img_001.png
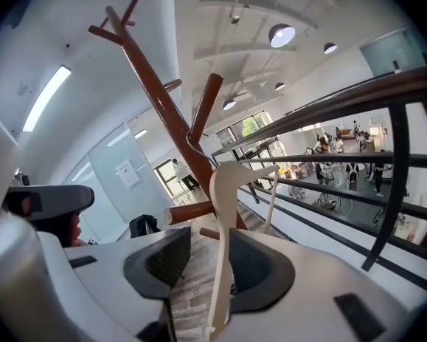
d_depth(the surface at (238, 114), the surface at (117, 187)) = 331 cm
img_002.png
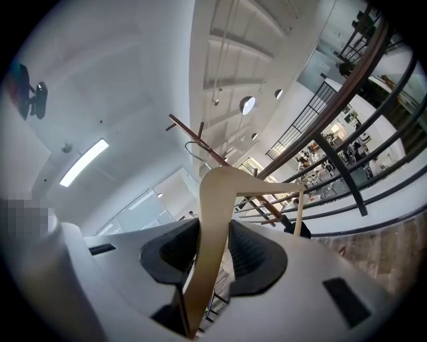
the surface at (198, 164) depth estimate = 260 cm
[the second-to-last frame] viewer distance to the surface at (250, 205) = 157 cm
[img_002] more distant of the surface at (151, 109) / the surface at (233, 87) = the surface at (233, 87)
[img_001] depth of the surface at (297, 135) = 482 cm
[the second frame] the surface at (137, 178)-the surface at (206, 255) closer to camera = the surface at (206, 255)
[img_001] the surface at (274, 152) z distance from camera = 558 cm
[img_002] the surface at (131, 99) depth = 139 cm
